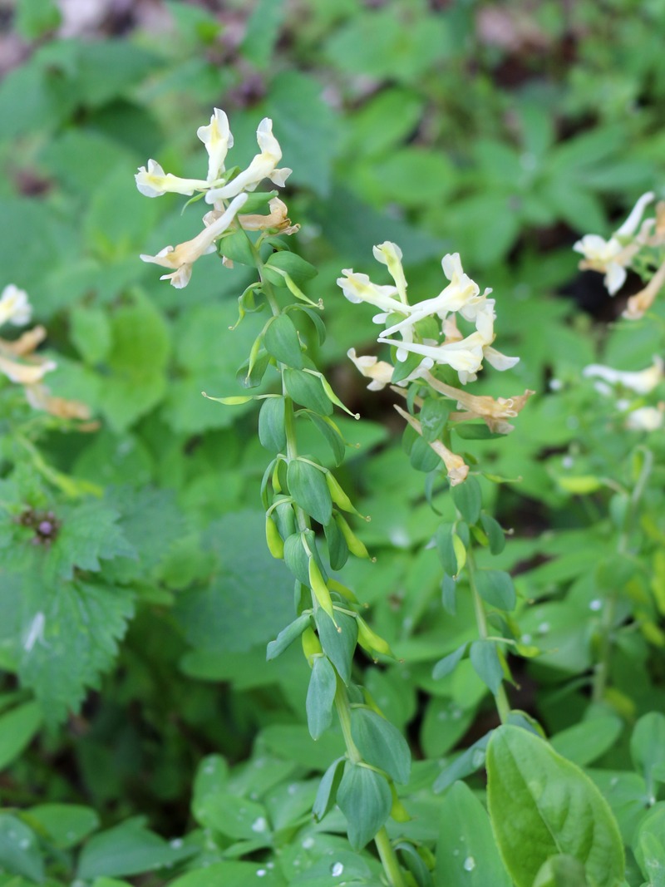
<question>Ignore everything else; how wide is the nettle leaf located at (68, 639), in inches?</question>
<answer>1.1</answer>
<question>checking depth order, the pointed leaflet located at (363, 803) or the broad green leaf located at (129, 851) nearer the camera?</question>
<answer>pointed leaflet</answer>
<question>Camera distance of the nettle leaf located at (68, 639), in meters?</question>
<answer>0.361</answer>
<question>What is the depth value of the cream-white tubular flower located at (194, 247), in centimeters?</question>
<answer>27.2</answer>
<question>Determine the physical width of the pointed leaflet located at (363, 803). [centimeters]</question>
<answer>1.2</answer>
